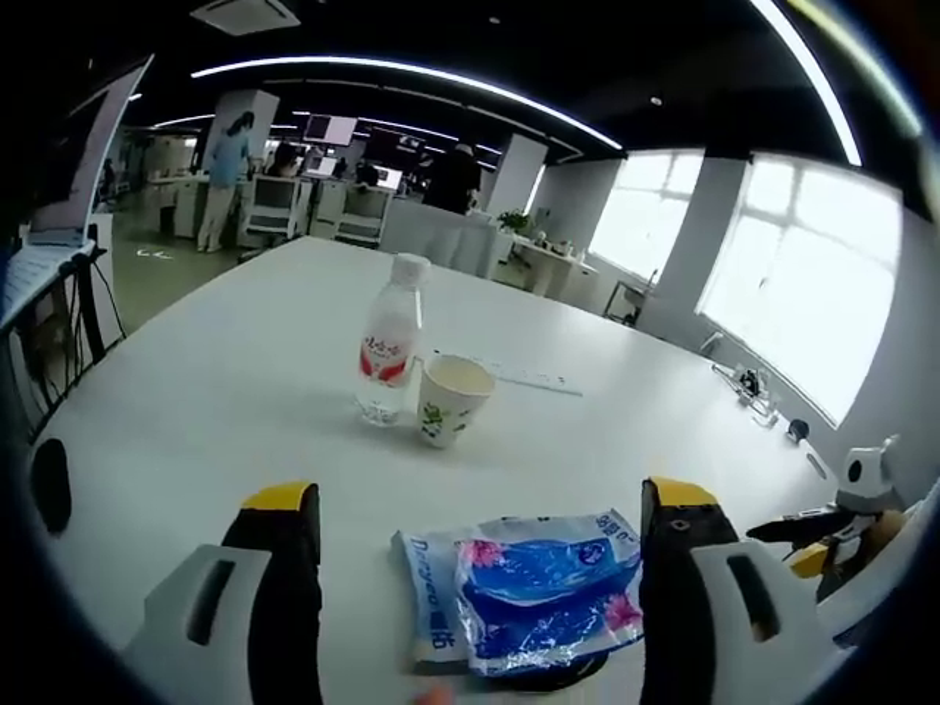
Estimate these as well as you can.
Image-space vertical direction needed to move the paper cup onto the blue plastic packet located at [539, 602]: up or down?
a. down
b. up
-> a
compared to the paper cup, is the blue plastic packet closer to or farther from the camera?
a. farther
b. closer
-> b
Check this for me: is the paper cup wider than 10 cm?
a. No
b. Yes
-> a
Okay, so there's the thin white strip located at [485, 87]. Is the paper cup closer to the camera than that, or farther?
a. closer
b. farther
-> a
